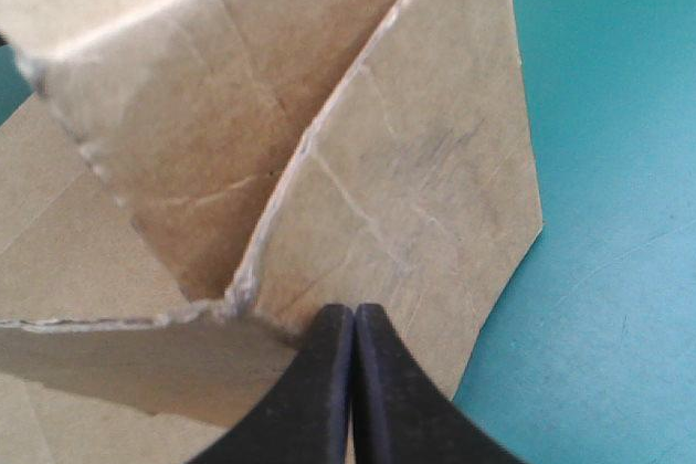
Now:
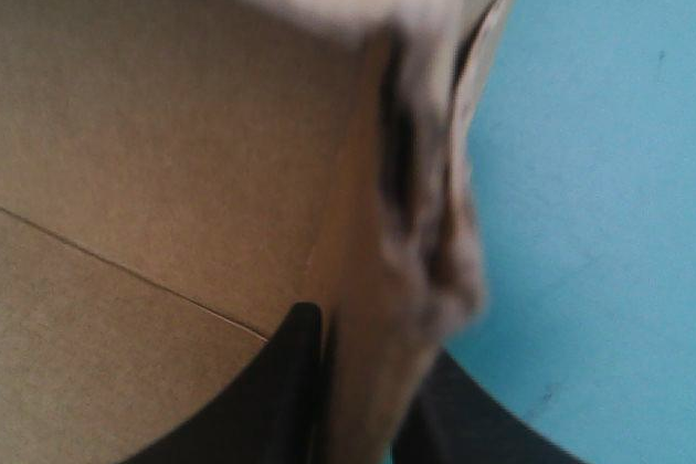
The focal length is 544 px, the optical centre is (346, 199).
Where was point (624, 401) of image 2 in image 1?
out of view
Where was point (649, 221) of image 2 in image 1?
out of view
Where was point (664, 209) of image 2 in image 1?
out of view
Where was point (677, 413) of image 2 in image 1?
out of view
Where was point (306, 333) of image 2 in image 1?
on the gripper
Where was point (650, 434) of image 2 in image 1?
out of view
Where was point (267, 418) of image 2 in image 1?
on the gripper
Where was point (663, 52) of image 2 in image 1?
out of view
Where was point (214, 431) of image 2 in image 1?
on the gripper
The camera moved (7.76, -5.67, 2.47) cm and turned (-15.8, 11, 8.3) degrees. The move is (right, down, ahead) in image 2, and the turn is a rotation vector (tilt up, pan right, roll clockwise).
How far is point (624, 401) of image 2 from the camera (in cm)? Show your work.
Match in image 1: out of view, so can't triangulate
Depth ≈ 21.3 cm
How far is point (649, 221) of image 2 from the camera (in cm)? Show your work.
Match in image 1: out of view, so can't triangulate
Depth ≈ 21.9 cm
